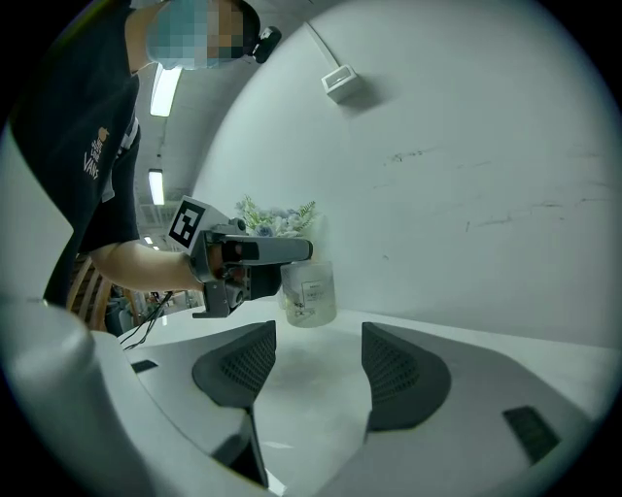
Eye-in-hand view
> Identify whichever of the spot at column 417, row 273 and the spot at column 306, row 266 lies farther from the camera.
The spot at column 417, row 273.
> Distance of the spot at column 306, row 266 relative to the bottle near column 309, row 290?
0.027 m.
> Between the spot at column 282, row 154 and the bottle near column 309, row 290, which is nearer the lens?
The bottle near column 309, row 290.
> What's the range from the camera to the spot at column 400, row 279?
0.273 m.
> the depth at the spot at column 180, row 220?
0.150 m.
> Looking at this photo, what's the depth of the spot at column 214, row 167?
1.087 m.
